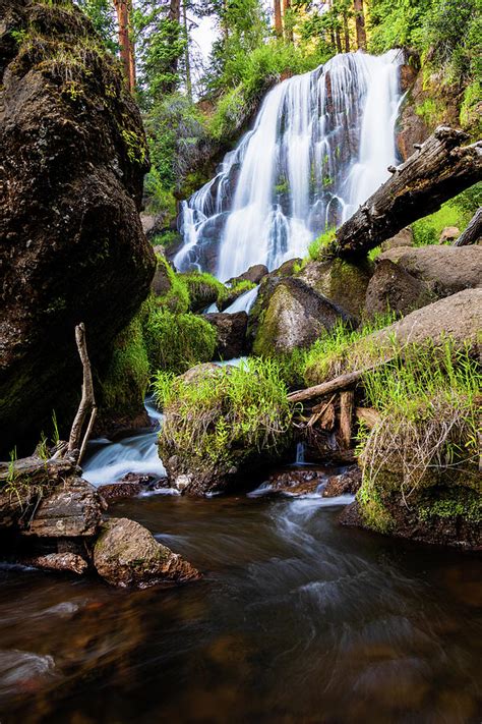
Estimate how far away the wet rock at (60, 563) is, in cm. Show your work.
Endpoints: (25, 561), (87, 570)
Real size ≈ 35.4 cm
Size in pixels = sqrt((87 - 25)^2 + (570 - 561)^2) = 63 px
Focal length ≈ 430 px
Depth = focal length * real size / size in pixels = 430 * 35.4 / 63 = 241.6 cm
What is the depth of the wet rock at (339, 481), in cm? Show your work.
Endpoints: (322, 494), (361, 476)
Real size ≈ 37.7 cm
Size in pixels = sqrt((361 - 322)^2 + (494 - 476)^2) = 43 px
Depth = focal length * real size / size in pixels = 430 * 37.7 / 43 = 377.0 cm
